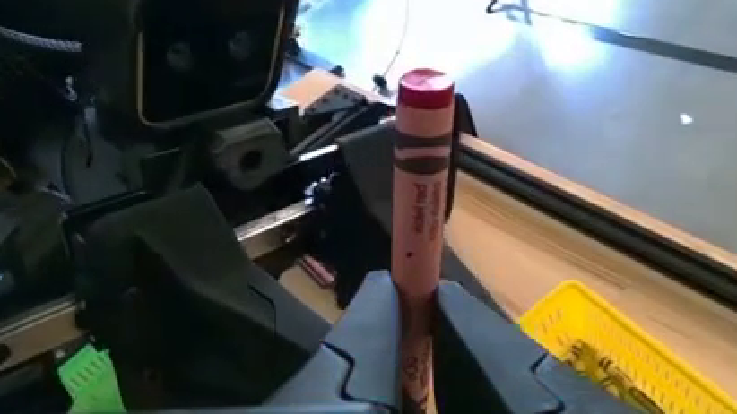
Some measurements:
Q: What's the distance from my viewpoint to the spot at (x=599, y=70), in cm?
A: roughly 202.0 centimeters
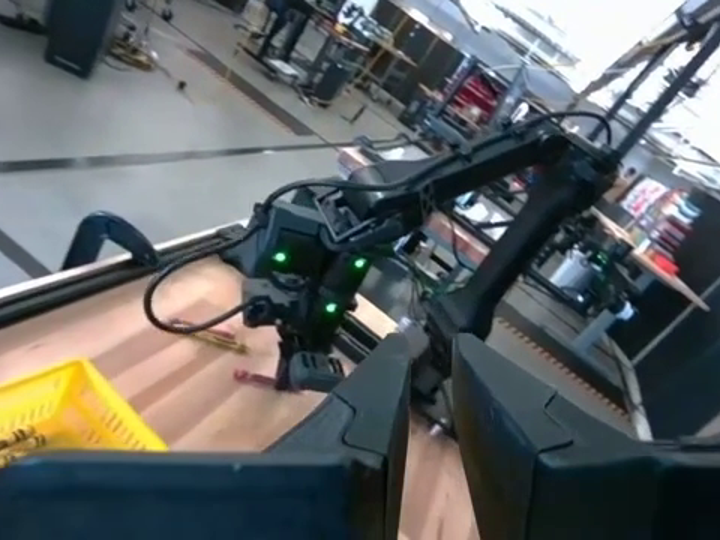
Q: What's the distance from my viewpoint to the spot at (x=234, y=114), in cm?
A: roughly 422.9 centimeters
